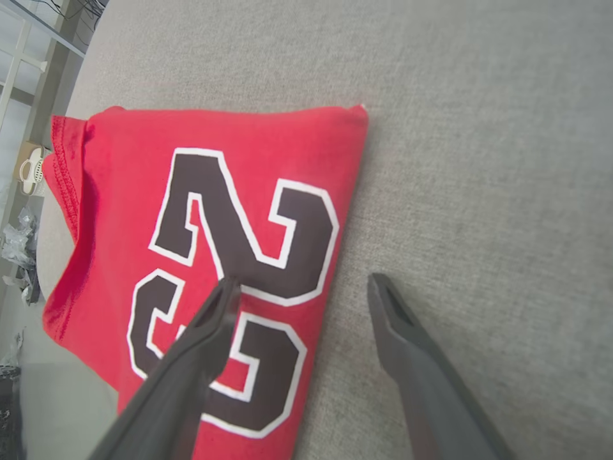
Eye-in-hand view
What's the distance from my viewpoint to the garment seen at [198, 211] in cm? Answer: 12.4
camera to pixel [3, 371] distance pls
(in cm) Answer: 149.1
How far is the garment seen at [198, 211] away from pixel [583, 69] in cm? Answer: 12.6
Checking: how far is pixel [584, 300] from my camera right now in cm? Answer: 7.3
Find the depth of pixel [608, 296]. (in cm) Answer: 7.1
